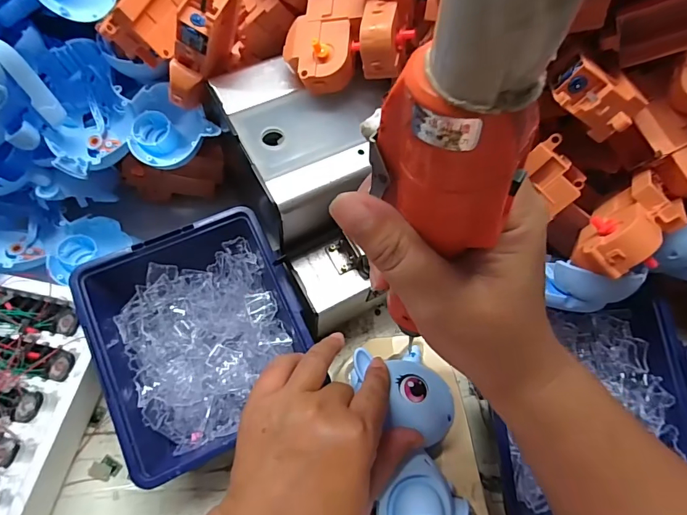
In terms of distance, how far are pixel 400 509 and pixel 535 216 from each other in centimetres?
18.9

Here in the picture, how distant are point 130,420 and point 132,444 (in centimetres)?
1.7

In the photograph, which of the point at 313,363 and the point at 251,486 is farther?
the point at 313,363

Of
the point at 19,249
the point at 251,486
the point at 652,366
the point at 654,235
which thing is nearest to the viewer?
the point at 251,486

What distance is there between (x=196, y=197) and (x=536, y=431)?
359mm

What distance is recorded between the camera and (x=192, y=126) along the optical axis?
0.357 metres

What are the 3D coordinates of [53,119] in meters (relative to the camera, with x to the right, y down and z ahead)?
(-0.221, -0.105, 0.316)

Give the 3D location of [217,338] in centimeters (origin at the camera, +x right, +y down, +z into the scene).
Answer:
(-10.4, 6.7, 34.4)

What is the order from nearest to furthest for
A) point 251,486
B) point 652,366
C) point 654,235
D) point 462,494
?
1. point 251,486
2. point 654,235
3. point 462,494
4. point 652,366

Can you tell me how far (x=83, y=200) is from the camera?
37.1 centimetres

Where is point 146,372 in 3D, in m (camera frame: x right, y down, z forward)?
(-0.149, 0.087, 0.315)

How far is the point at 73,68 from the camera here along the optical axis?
0.359m

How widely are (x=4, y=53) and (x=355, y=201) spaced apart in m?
0.293

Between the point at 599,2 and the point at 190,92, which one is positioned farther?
the point at 190,92

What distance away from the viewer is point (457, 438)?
0.977 feet

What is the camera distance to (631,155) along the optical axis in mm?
288

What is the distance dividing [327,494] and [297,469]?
0.060 feet

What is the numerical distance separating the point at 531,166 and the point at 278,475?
0.240 meters

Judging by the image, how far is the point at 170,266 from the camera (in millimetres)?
342

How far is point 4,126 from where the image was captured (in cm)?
32.2

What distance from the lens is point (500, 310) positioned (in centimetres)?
15.9

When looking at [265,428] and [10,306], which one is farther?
[10,306]

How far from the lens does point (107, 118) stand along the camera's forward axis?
1.169 feet
